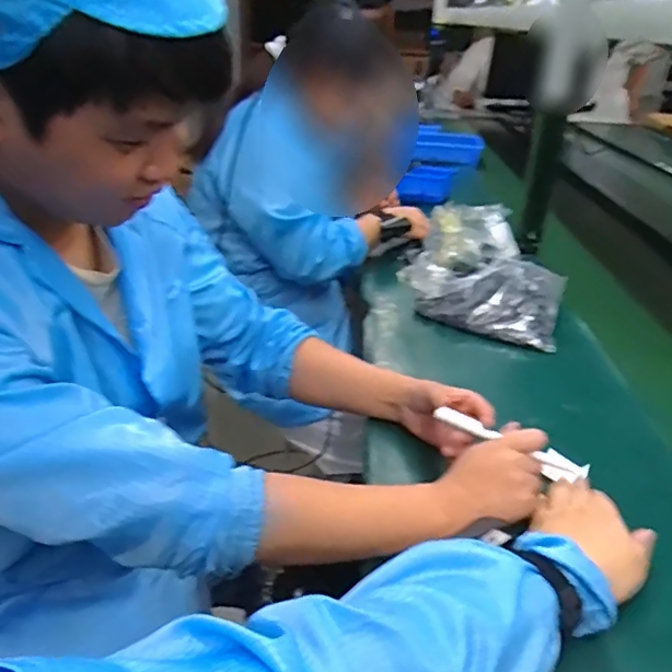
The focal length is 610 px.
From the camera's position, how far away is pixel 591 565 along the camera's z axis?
0.470 meters

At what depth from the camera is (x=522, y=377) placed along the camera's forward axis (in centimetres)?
85.7

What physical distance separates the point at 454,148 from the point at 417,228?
2.319 feet

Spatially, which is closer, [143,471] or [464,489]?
[143,471]

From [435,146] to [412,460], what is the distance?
1281 millimetres

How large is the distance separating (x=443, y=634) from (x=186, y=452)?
24.3cm

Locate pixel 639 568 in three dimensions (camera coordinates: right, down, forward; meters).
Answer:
(0.257, 0.197, 0.519)

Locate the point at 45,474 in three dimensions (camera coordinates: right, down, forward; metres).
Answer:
(-0.218, 0.104, 0.460)

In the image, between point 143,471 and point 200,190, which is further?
point 200,190

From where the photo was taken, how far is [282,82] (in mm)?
1065

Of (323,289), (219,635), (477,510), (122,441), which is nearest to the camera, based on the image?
(219,635)

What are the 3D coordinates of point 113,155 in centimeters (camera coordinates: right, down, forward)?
(-16.9, -13.7, 46.7)

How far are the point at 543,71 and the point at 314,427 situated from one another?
2.526 feet

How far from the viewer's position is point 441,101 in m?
2.701

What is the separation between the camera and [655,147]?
2351mm

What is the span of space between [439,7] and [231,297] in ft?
6.498

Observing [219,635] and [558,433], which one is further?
[558,433]

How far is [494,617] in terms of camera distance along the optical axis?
1.316 feet

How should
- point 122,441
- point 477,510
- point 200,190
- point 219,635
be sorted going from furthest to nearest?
point 200,190, point 477,510, point 122,441, point 219,635

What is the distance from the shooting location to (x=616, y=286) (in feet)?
4.001

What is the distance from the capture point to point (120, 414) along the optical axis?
521 mm

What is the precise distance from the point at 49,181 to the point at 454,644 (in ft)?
1.477

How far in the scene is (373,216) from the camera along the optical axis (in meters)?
1.165
